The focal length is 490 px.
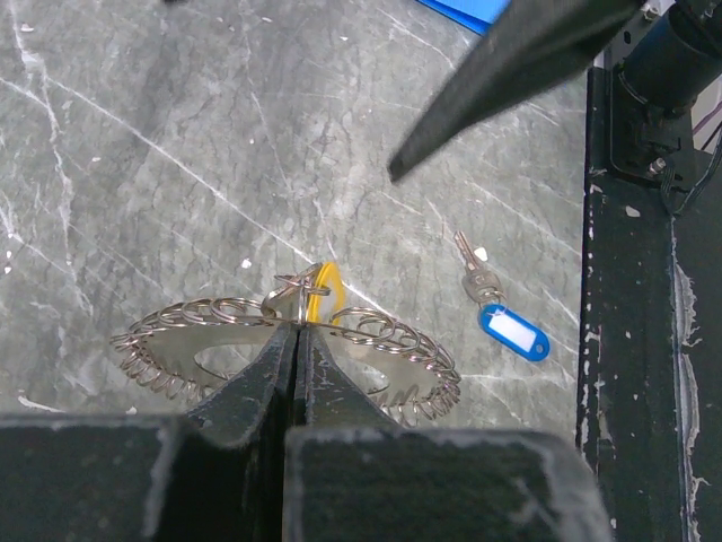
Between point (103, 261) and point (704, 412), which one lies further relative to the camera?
point (704, 412)

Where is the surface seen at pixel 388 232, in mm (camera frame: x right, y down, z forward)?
(18, -27, 339)

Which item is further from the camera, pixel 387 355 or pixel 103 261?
pixel 103 261

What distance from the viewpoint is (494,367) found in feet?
1.021

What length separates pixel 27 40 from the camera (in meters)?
0.353

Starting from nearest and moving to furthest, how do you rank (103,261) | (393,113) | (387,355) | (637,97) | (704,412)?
(387,355) < (103,261) < (704,412) < (393,113) < (637,97)

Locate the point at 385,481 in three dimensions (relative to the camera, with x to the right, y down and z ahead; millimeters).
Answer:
(2, 14, 31)

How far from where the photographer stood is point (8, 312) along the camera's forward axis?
269mm

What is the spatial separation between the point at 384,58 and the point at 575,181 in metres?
0.182

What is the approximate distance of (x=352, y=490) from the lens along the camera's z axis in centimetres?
3.1

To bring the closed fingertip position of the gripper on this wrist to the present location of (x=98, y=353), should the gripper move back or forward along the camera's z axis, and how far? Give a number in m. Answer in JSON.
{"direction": "forward", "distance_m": 0.121}

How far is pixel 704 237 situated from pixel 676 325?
0.082 m

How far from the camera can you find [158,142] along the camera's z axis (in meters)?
0.335

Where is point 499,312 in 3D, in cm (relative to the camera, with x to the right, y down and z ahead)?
(8.9, 2.7, 32.3)

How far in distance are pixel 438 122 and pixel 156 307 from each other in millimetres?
224

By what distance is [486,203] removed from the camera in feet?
1.191

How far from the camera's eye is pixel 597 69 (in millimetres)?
441

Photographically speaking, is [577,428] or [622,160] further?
[622,160]

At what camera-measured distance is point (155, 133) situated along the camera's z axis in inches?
13.32

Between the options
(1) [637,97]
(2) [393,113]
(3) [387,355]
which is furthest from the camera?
(1) [637,97]

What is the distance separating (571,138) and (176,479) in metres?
0.431

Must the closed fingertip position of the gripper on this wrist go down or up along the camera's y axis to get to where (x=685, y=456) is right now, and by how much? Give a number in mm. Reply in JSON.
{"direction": "down", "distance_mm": 93}

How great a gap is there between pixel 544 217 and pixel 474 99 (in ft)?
0.876

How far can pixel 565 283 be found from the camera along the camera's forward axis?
1.137 ft

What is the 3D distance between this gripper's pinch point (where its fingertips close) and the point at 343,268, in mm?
174

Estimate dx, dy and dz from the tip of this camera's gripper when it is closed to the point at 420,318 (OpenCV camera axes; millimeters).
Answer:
(56, 12, 168)

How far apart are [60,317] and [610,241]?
374 mm
